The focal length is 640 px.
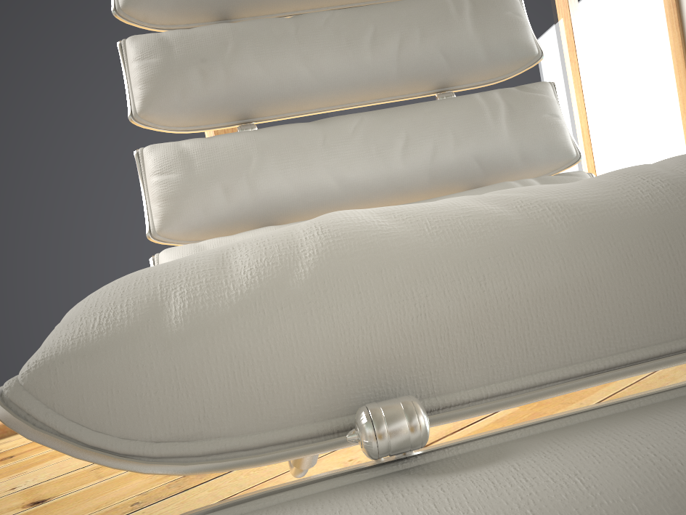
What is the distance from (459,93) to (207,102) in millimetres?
1928

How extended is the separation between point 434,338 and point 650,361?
0.10 meters

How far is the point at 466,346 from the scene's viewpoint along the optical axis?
0.86 feet

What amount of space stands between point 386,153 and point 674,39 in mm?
3437

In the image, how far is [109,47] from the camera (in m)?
1.80

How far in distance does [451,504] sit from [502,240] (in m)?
0.12

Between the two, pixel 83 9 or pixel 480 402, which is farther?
pixel 83 9

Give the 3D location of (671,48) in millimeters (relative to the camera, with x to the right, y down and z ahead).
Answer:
(1797, -1145, 3496)

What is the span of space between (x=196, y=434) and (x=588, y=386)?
0.16 m

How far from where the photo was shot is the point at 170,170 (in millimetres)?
758

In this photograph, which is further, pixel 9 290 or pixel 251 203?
pixel 9 290

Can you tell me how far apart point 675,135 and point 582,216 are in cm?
367

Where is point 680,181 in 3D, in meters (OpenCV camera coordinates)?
(0.16, -0.04, 0.30)

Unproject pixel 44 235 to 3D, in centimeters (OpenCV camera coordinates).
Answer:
(-78, -6, 169)

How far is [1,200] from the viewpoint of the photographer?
1.64 meters

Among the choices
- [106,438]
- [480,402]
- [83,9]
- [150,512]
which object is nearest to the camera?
[106,438]

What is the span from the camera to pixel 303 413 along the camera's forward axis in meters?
0.25

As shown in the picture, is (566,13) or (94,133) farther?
(566,13)

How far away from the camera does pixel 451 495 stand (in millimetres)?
211

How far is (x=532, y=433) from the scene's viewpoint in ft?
0.81

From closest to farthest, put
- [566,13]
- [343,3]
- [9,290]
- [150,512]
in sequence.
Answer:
[343,3] < [150,512] < [9,290] < [566,13]

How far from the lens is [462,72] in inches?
34.6

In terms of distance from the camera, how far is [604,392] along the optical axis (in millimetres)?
1128
